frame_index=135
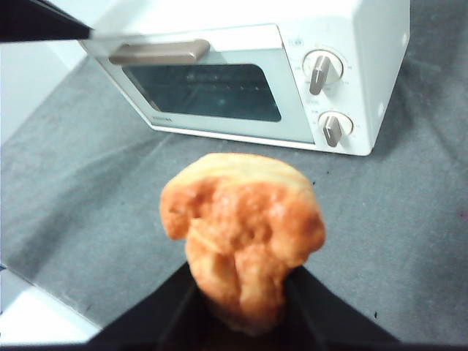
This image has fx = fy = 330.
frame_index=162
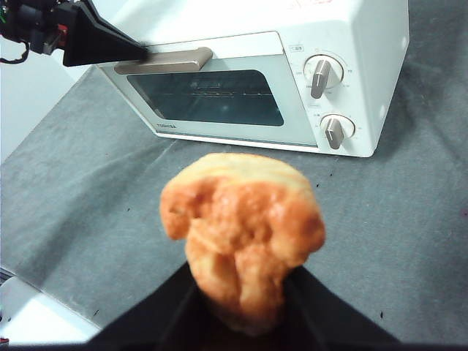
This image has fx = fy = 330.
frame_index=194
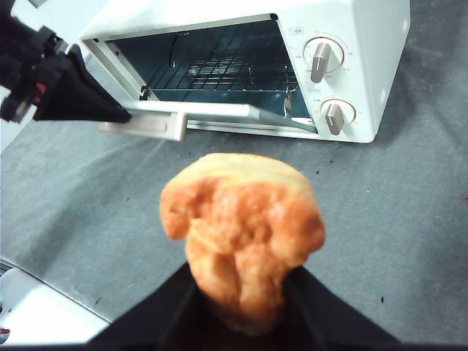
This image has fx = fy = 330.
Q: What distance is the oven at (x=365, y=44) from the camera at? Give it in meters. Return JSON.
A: {"value_m": 0.282}
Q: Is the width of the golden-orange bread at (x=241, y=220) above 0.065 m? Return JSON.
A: {"value": false}
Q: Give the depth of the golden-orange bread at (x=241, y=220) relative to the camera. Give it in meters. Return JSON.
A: {"value_m": 0.083}
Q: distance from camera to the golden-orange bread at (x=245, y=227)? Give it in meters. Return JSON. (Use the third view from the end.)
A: {"value_m": 0.083}
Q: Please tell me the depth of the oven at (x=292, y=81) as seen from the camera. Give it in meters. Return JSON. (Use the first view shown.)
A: {"value_m": 0.329}
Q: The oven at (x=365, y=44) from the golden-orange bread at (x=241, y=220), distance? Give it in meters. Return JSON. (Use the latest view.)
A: {"value_m": 0.258}
